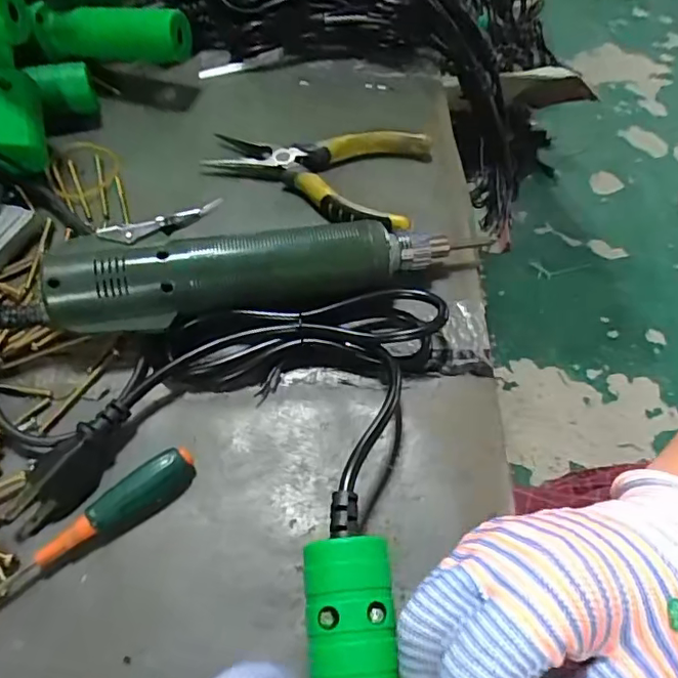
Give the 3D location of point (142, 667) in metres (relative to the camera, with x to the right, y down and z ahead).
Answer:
(-0.081, 0.136, 0.238)

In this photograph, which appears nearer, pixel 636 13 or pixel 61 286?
pixel 61 286

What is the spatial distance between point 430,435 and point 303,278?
0.110 meters

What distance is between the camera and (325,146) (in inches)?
15.61

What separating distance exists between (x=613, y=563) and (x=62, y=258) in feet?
0.919

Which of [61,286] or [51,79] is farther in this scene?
[51,79]

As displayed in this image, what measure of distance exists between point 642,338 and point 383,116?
103.0cm

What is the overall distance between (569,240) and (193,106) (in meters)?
1.176

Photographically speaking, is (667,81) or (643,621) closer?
(643,621)

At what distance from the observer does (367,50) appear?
0.483 m

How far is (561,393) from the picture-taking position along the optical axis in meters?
1.174

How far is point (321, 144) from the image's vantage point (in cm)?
39.6

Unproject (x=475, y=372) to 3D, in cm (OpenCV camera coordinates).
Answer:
(7.6, 1.8, 31.6)

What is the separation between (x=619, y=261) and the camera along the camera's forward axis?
1.363 m

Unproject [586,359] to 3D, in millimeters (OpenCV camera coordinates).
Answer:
(530, 45, 1217)

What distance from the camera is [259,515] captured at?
0.273 metres

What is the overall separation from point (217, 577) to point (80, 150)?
0.319 meters

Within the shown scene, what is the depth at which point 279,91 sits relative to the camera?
0.442 meters

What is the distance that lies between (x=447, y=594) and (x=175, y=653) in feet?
0.416

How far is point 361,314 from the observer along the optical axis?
1.066 feet

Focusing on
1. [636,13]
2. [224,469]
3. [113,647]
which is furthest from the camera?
[636,13]

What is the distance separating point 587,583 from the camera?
167mm

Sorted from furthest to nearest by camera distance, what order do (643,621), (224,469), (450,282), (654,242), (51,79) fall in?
(654,242), (51,79), (450,282), (224,469), (643,621)
